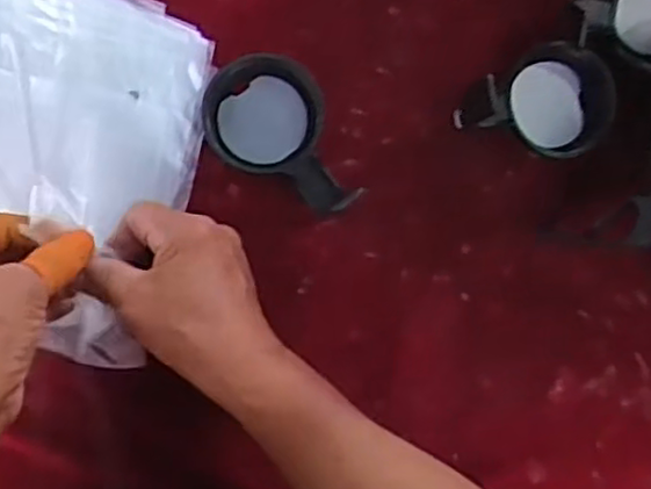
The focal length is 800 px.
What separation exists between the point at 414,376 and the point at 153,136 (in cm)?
22.3

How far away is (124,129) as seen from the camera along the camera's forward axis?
479 millimetres

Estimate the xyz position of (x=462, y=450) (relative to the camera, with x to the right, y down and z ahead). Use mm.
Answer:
(88, 132, 512)

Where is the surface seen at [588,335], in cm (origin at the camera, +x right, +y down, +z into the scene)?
(17.1, 5.9, 52.1)

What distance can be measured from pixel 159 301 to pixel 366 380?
16.6 cm

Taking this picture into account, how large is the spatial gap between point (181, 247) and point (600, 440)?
0.303 meters

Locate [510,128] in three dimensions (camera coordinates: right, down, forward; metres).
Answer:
(0.115, -0.073, 0.501)

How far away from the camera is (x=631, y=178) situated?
485 millimetres

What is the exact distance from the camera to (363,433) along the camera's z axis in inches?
14.85

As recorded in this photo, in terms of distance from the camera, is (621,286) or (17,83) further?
(621,286)

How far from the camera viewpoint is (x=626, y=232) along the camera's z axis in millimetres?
476

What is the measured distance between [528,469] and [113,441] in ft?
0.926

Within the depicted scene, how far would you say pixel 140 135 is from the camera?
0.480 m

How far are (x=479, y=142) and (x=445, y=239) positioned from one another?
0.214 ft

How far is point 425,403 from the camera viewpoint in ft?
1.682

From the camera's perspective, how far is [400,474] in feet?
1.230

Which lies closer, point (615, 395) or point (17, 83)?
point (17, 83)

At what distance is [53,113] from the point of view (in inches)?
18.63

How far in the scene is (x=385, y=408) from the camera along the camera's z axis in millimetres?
512

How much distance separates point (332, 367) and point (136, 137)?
0.187 m
